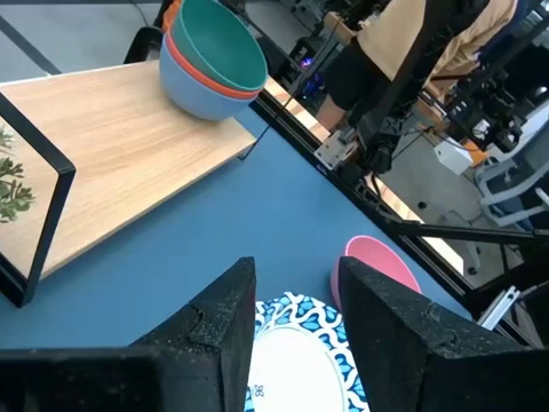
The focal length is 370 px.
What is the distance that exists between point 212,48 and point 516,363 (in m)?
0.573

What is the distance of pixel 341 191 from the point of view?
780 mm

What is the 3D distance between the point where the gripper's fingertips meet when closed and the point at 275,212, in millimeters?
500

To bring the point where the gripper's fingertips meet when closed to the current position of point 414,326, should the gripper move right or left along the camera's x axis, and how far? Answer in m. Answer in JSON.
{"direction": "right", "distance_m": 0.018}

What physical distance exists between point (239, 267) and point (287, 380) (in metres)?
0.336

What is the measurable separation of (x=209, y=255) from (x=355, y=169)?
39.8 centimetres

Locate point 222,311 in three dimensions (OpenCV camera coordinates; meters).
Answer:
(-0.010, 0.020, 0.071)

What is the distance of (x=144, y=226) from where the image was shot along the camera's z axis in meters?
0.440

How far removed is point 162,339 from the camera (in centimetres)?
6.0

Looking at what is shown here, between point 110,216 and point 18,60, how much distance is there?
4.633 feet

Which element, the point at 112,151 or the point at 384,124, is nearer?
the point at 112,151

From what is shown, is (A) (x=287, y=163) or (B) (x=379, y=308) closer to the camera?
(B) (x=379, y=308)

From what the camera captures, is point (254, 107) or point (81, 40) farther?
point (81, 40)

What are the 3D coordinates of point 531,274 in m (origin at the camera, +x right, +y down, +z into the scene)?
(0.492, 0.131, 0.717)

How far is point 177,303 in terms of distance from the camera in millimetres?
402

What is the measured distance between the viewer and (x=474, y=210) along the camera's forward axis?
10.809ft

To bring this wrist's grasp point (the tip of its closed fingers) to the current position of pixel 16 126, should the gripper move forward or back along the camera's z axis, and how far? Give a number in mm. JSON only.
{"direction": "forward", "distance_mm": 94}

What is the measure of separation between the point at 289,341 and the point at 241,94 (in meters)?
0.323

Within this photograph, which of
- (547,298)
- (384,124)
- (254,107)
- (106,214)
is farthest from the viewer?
(547,298)

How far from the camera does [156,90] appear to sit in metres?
0.543

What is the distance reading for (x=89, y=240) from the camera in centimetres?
33.7

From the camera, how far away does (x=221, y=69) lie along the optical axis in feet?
1.808

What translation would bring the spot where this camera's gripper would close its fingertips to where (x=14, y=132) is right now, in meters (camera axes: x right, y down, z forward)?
(-0.154, -0.062, 0.094)

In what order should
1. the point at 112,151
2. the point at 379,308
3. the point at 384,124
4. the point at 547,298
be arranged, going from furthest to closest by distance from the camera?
the point at 547,298, the point at 384,124, the point at 112,151, the point at 379,308

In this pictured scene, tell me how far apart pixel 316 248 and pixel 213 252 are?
0.198m

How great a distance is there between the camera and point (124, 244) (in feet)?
1.342

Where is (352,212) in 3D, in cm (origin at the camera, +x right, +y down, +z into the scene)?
(15.9, 1.3, 76.0)
